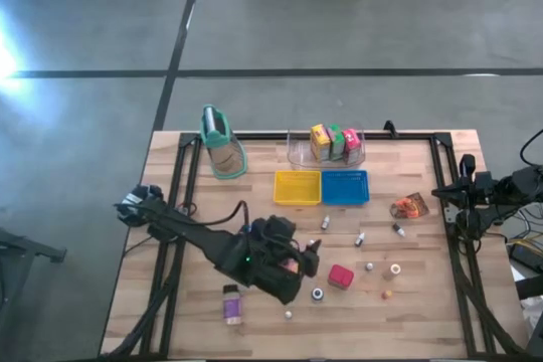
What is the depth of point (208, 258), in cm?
57.3
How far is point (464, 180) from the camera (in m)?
0.759
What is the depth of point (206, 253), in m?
0.578
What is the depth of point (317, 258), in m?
0.664
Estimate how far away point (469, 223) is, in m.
0.710
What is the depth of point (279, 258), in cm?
67.0
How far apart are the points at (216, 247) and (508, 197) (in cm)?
63.7
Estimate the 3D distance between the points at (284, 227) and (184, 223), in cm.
19.2
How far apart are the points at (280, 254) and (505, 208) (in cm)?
66.7
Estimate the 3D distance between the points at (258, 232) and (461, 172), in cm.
52.7
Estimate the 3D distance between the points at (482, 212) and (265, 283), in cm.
65.6
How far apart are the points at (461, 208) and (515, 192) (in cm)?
12.0
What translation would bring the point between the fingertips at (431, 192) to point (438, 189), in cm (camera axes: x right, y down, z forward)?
1.3, -0.8, -1.0
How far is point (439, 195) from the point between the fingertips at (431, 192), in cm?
2.2
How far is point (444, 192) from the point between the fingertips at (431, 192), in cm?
3.2
